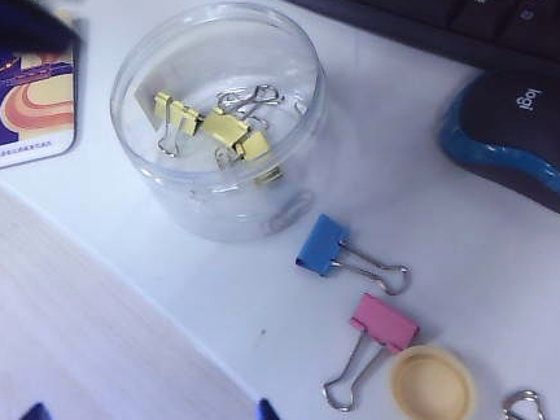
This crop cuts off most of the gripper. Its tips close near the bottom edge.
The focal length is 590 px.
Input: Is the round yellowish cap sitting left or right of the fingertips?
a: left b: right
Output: b
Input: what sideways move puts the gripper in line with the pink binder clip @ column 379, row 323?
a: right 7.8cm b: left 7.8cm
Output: a
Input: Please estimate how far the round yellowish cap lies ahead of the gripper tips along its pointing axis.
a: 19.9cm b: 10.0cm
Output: b
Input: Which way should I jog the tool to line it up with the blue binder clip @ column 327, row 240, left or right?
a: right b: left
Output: a
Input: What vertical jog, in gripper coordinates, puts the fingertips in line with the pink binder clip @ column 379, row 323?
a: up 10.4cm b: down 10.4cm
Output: b
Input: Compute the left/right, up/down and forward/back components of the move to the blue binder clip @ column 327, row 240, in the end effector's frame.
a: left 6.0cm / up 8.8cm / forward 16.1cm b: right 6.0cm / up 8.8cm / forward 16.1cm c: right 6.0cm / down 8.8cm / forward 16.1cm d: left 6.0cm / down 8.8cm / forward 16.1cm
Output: c
